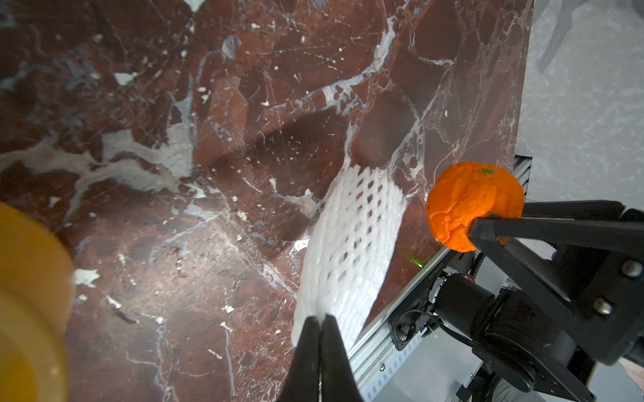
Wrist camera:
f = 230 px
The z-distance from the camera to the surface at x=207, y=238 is 14.4 cm.
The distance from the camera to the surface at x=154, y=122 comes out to 11.4 cm.
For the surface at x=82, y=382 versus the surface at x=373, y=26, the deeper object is the surface at x=373, y=26.
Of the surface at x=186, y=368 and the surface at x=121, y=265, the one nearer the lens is the surface at x=121, y=265.
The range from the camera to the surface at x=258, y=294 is 17.6 cm.
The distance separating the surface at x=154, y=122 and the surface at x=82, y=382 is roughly 14.2 cm.
